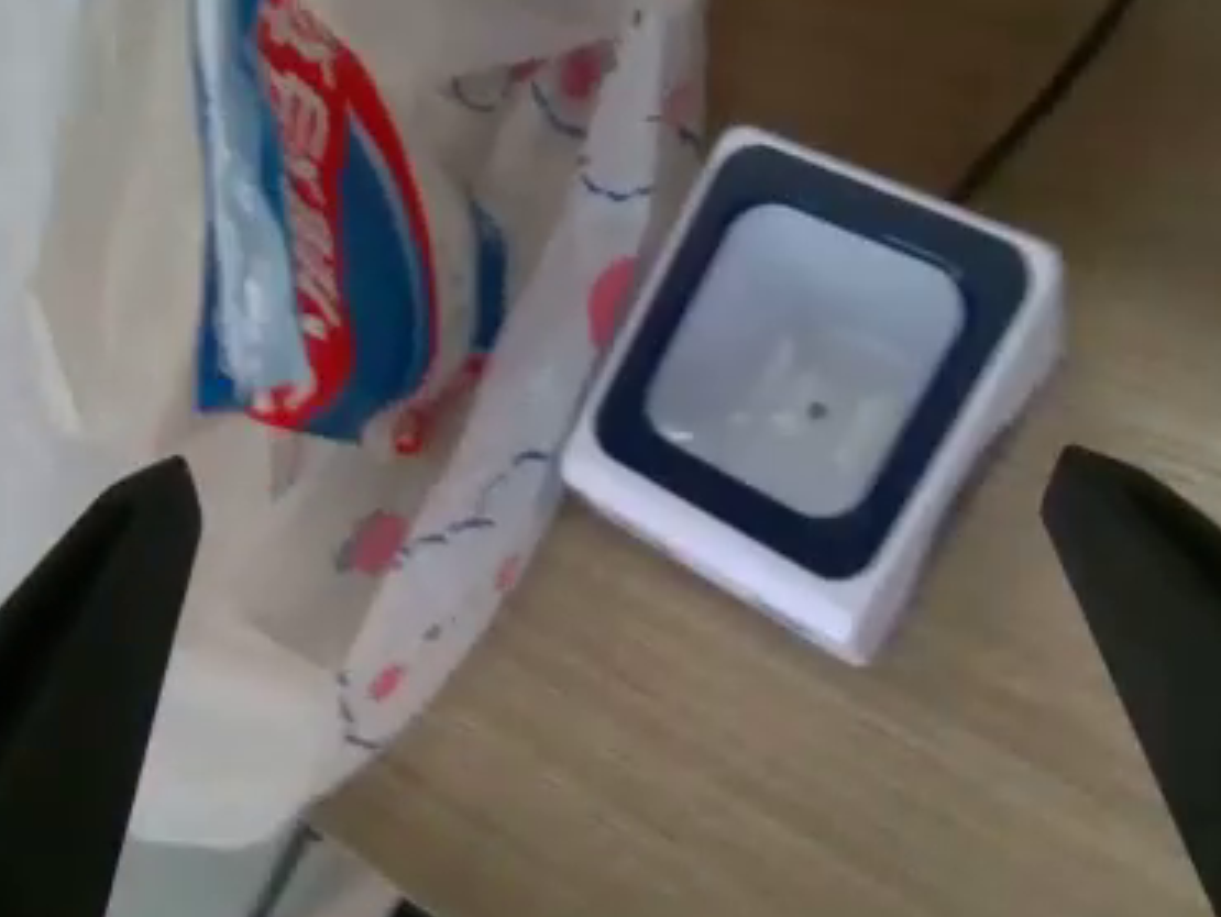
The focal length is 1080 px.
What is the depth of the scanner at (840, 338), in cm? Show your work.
Real size ≈ 10.8 cm
Edges: (711, 582), (918, 192)
Size in pixels = √((918 − 711)² + (582 − 192)²) = 442 px
Depth = focal length × real size / size in pixels = 1080 × 10.8 / 442 = 26.4 cm
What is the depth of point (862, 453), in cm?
25.5
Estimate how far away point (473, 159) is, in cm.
35.9
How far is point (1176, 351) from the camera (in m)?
0.284
